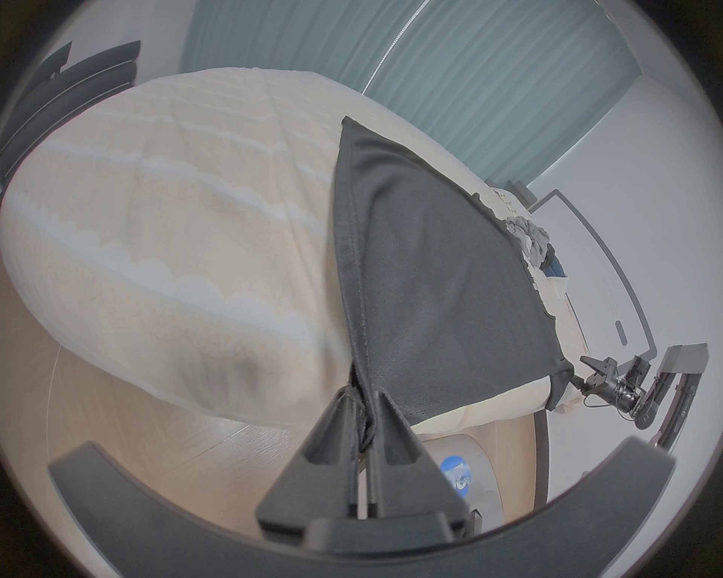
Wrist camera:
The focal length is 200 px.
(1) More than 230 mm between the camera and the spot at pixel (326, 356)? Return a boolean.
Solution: False
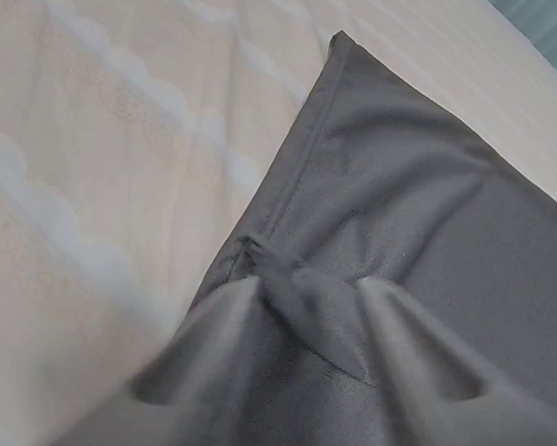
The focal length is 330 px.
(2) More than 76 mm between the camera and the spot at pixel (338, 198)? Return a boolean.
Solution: True
